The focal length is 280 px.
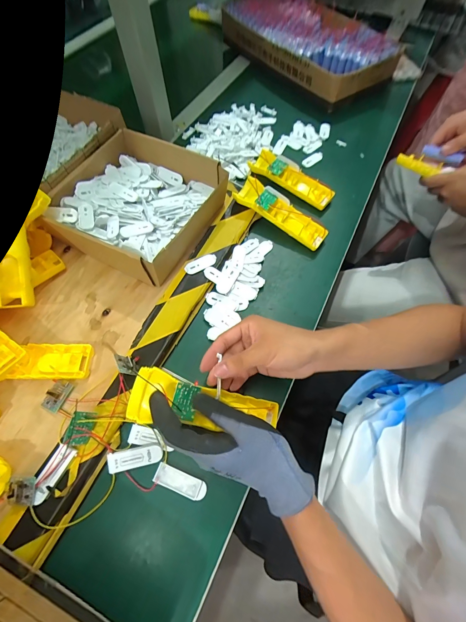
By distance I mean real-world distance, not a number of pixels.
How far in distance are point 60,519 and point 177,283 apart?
0.300 m

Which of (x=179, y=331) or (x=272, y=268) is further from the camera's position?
(x=272, y=268)

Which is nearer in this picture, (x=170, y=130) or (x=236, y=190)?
(x=236, y=190)

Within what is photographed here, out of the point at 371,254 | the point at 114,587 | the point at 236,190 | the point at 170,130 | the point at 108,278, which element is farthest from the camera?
the point at 371,254

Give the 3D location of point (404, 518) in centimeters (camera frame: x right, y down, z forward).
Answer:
(18.0, 21.7, 29.5)

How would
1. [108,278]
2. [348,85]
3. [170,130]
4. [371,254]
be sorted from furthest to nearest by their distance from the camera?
[371,254], [348,85], [170,130], [108,278]

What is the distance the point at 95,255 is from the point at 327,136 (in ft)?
1.708

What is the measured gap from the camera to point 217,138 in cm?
57.1

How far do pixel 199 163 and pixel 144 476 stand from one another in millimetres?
440

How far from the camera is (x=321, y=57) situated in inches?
26.89

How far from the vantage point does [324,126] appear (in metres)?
0.592

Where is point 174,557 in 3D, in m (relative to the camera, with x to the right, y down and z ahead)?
(-0.059, 0.251, 0.289)

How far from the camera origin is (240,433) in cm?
26.0

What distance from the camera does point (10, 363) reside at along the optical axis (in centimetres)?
32.9

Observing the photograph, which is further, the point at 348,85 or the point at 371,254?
the point at 371,254

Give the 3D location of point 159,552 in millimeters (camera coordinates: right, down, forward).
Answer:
(-75, 248, 291)

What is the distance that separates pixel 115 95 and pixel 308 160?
0.961m

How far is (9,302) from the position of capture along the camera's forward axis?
1.146ft

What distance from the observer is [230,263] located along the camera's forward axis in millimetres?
433

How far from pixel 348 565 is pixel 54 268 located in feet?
1.608

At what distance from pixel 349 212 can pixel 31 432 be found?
22.63 inches

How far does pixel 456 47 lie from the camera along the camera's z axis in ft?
3.993

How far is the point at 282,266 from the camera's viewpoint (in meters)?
0.446
